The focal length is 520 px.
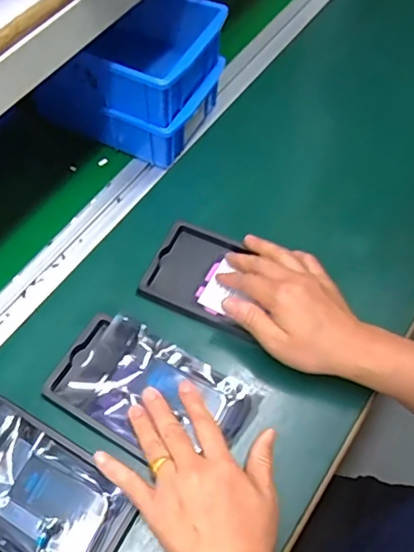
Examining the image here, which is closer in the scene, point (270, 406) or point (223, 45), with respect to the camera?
point (270, 406)

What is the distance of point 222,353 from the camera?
0.522 meters

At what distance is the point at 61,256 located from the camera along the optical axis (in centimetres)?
53.2

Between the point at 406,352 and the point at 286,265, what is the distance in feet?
0.396

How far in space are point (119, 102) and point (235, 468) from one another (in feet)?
1.209

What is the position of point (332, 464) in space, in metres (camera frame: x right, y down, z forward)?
(0.103, 0.159, 0.453)

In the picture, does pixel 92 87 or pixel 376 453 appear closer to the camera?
pixel 92 87

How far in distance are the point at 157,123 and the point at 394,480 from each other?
18.75 inches

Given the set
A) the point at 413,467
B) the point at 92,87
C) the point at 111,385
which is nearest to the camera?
the point at 111,385

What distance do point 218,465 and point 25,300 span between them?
0.251m

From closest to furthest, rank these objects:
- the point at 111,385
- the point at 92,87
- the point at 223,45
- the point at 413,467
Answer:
the point at 111,385
the point at 92,87
the point at 413,467
the point at 223,45

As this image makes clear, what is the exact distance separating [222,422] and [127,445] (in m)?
0.082

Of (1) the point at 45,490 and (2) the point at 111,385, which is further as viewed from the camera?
(2) the point at 111,385

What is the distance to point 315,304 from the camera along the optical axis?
443mm

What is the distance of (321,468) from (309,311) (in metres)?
0.134

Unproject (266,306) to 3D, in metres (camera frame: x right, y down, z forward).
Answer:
(0.050, 0.026, 0.456)

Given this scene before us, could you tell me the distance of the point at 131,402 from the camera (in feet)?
1.463

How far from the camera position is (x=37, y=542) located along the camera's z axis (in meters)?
0.388

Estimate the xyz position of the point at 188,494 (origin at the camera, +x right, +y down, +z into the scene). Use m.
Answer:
(-0.014, 0.158, 0.379)

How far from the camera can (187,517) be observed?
1.220 feet

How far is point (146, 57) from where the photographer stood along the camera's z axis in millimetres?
581

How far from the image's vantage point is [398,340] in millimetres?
448

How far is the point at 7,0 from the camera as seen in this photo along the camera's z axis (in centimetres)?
37.0
